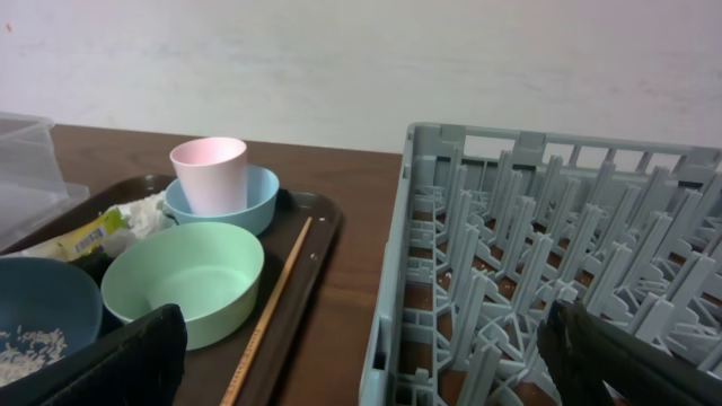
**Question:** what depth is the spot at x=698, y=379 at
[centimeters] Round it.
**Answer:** 6 cm

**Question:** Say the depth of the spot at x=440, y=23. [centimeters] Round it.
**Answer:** 51 cm

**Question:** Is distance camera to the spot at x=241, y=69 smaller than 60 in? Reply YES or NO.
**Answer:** YES

